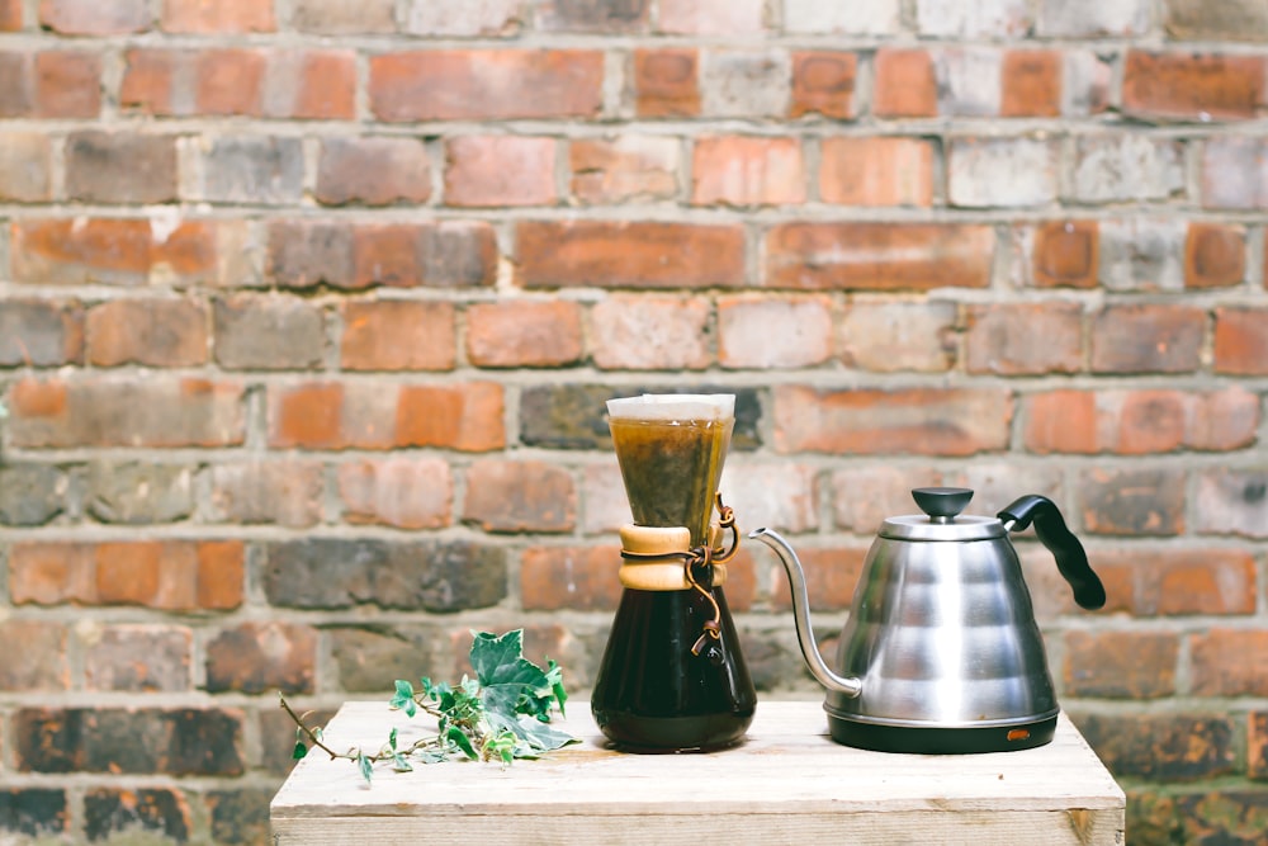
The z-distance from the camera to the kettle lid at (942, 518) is 146.2 centimetres.
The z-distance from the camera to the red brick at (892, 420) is 172.9 centimetres.
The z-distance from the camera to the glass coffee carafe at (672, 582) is 142.6 centimetres.
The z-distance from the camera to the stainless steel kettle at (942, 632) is 141.7 centimetres.
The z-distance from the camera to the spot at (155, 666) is 174.3 centimetres.
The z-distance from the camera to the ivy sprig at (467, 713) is 144.1 centimetres.
